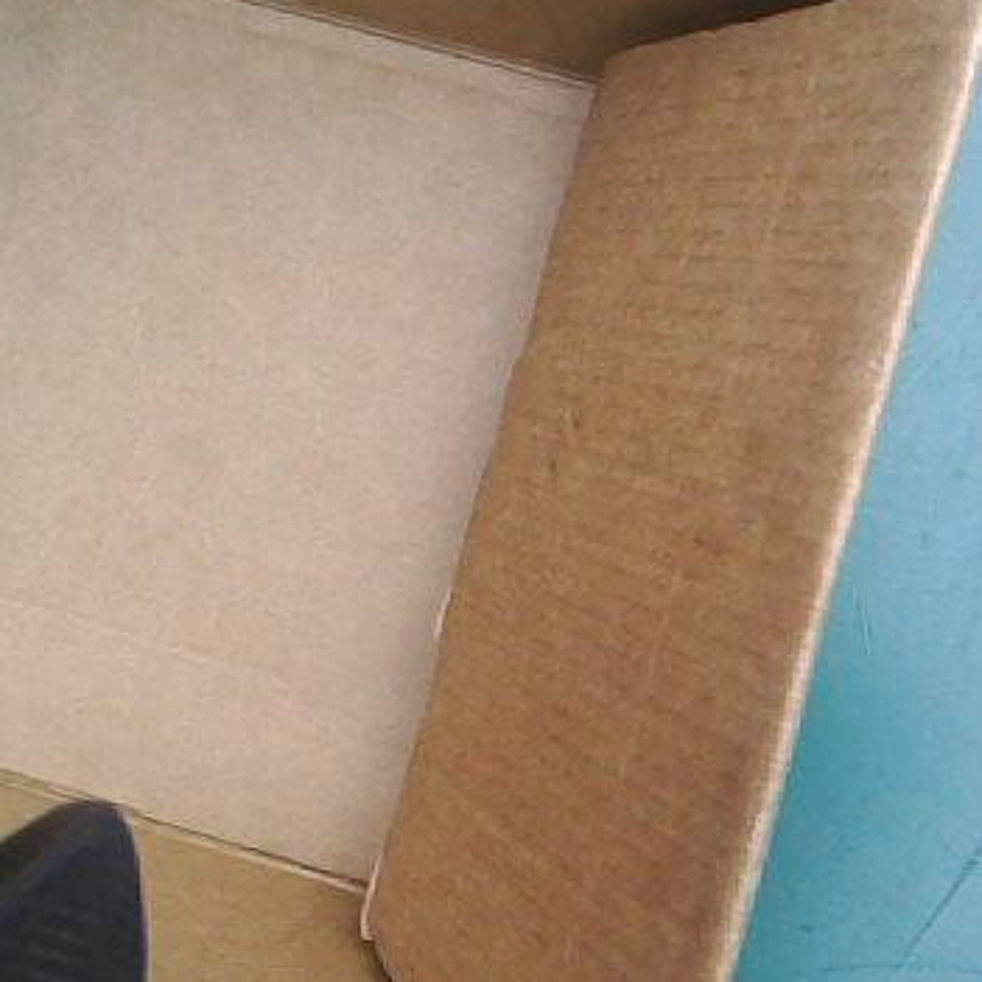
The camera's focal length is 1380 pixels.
[request] Does the box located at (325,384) sit on the left-hand side of the gripper in this picture? Answer yes or no.
[reply] yes
